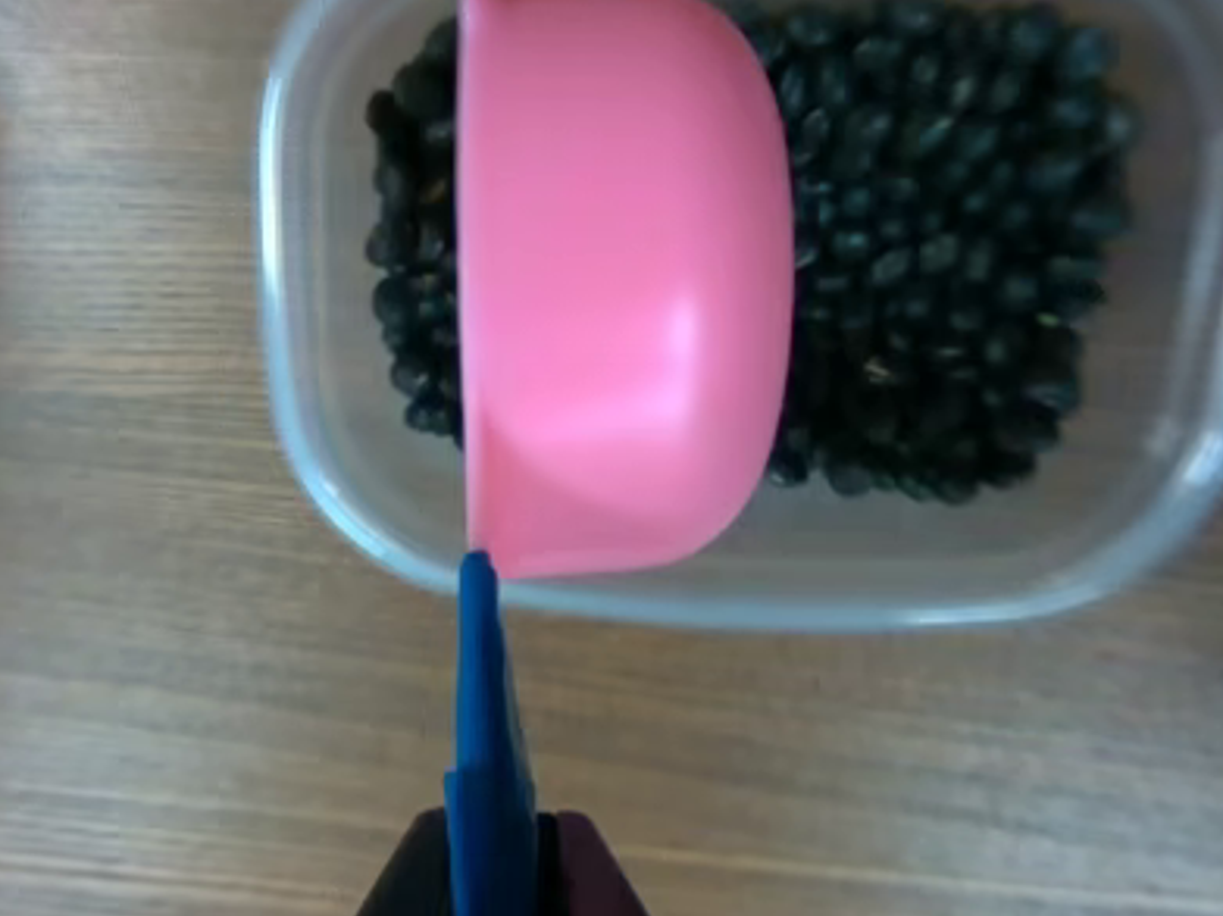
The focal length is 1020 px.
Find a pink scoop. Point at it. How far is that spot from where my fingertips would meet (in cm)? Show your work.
Where the fingertips would meet: at (506, 861), depth: about 9.5 cm
Pink scoop: at (627, 286), depth: about 11.4 cm
Forward = object depth - fingertip depth = 11.4 - 9.5 = 1.9 cm
Right of the fingertips: about 1.3 cm
Down from the fingertips: about -5.8 cm
Total distance = sqrt(forward^2 + right^2 + down^2) = sqrt(1.9^2 + 1.3^2 + (-5.8)^2) = 6.2 cm
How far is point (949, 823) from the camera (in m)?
0.263
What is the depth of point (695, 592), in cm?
18.1
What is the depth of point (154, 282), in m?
0.250
